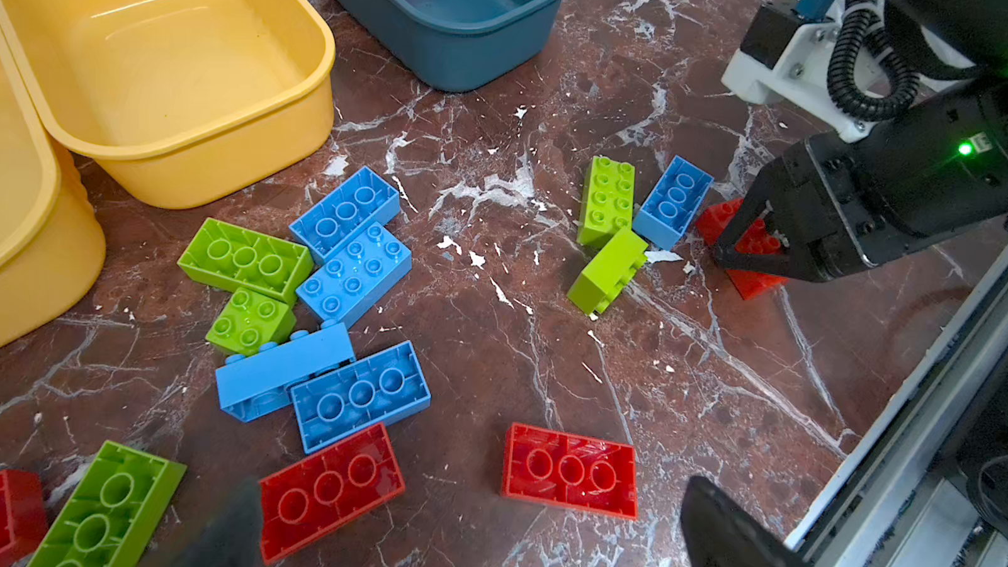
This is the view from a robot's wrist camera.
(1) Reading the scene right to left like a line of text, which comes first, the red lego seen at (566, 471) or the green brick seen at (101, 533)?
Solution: The red lego
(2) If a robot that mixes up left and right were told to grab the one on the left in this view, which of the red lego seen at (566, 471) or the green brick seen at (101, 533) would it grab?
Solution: The red lego
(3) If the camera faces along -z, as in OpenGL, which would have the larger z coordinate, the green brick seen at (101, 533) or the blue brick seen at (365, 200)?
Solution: The green brick
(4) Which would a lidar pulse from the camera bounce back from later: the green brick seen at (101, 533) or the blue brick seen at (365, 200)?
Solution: The blue brick
